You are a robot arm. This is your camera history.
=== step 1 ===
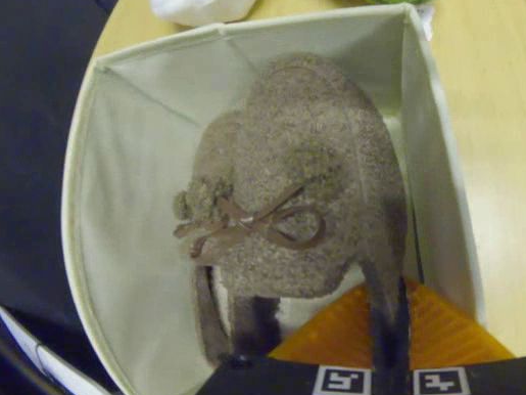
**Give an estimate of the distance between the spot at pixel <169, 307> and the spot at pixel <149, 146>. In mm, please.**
136 millimeters

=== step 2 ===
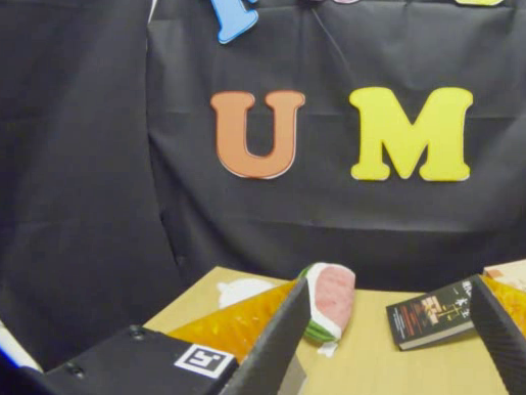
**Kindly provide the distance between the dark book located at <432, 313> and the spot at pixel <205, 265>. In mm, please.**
888 millimeters

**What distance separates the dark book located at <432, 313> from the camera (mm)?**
650 millimeters

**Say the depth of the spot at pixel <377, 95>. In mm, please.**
867 millimeters

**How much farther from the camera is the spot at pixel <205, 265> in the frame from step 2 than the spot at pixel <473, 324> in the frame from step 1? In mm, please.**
1210 millimeters

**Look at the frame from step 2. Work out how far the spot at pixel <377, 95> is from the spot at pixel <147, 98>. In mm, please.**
885 millimeters

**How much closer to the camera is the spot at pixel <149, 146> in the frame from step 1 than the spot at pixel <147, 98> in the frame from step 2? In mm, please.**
969 millimeters

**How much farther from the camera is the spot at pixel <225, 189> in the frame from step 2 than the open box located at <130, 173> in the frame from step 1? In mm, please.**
938 millimeters

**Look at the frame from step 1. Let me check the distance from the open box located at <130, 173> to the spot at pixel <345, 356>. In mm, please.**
191 millimeters

